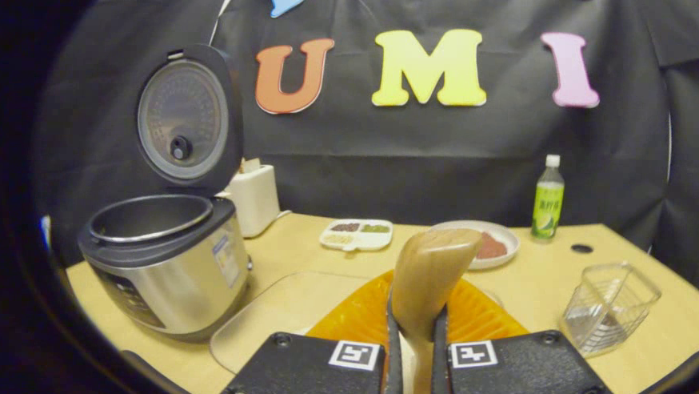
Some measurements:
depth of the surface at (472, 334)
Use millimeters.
around 76 mm

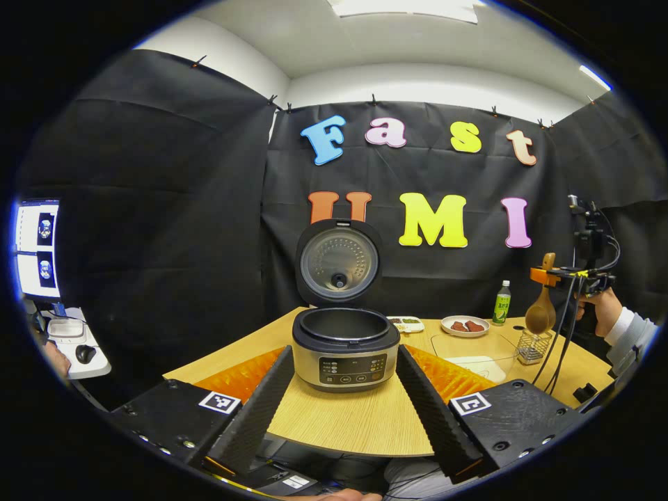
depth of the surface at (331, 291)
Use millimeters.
around 509 mm

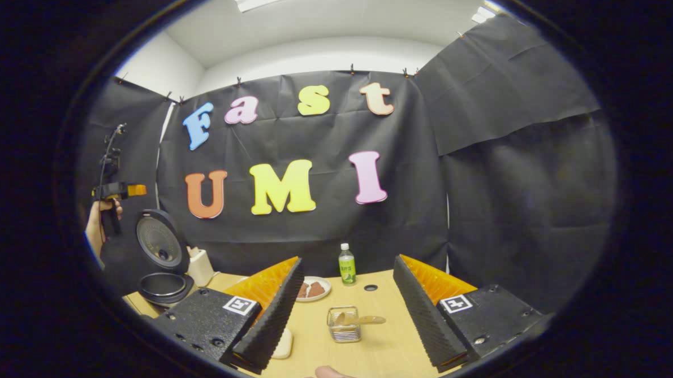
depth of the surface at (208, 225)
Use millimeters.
around 845 mm

